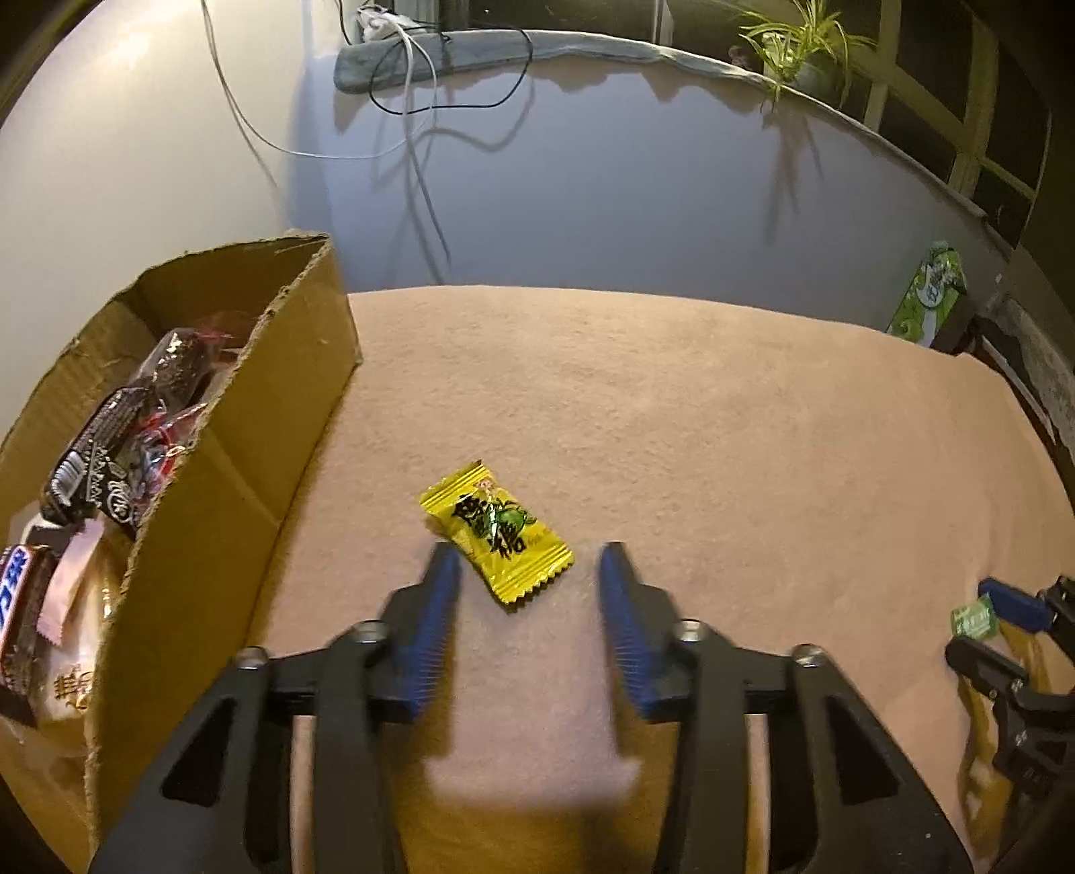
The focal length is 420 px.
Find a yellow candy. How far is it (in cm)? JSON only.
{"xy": [512, 550], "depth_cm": 12.2}
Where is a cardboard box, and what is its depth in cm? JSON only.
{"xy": [244, 298], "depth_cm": 16.5}
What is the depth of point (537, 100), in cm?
40.6
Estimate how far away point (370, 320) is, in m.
0.204
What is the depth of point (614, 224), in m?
0.554
